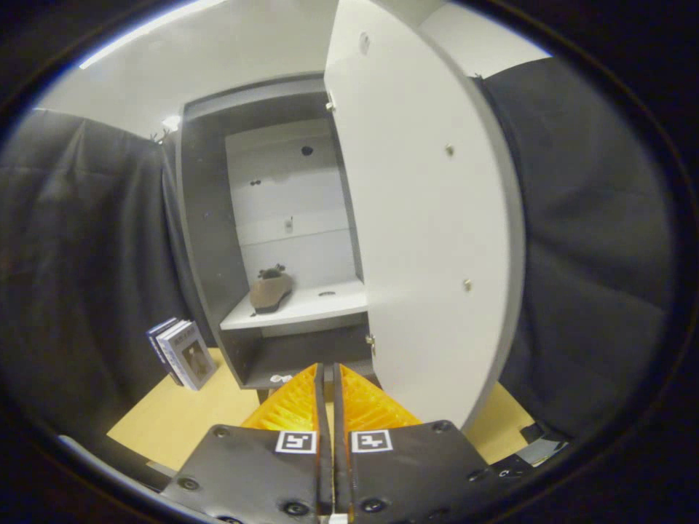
Q: In this picture, how far from the camera is the white shelf at (x=301, y=306)?
(A) 0.250 m (B) 0.530 m
A: B
Q: Find the depth of pixel (x=167, y=413).
(A) 0.429 m (B) 0.176 m (C) 0.275 m
A: A
Q: I want to know how far the white shelf at (x=301, y=306) is from pixel (x=344, y=274).
(A) 2.267 m (B) 0.535 m (C) 1.101 m (D) 0.260 m
A: D
